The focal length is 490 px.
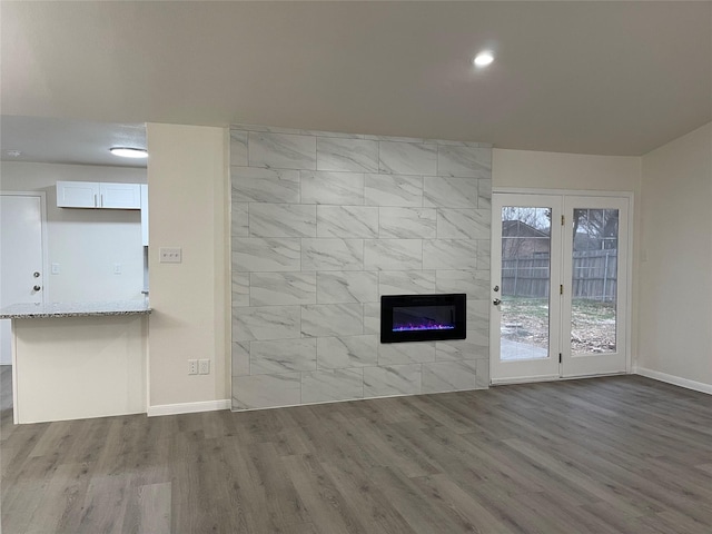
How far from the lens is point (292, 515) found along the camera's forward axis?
2500 millimetres

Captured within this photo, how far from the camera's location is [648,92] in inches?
157

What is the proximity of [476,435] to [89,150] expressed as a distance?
4534 mm

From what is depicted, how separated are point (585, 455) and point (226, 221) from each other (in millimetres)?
3216

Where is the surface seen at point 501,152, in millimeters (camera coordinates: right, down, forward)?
(1455, -1143, 4949)

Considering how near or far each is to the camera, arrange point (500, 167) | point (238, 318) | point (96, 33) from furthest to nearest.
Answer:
1. point (500, 167)
2. point (238, 318)
3. point (96, 33)

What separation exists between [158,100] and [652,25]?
338 cm

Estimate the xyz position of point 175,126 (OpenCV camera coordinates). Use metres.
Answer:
(-1.48, -1.15, 4.05)

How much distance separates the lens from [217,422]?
3879mm

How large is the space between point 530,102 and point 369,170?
1444 millimetres

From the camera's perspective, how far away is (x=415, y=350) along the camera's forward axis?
15.2 feet

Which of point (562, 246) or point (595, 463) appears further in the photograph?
point (562, 246)

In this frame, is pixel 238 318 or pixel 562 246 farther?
pixel 562 246

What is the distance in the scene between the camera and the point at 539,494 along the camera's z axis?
8.91 ft

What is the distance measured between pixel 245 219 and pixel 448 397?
2.44m

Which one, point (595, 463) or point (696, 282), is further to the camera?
point (696, 282)

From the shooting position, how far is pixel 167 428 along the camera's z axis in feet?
12.3

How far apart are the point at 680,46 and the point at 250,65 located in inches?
115

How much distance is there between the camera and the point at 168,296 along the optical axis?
13.3 ft

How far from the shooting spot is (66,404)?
12.9ft

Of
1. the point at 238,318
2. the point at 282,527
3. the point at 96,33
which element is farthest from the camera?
the point at 238,318

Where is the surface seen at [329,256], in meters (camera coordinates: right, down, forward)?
(-0.23, -0.09, 4.37)

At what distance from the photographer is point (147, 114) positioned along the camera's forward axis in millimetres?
3838
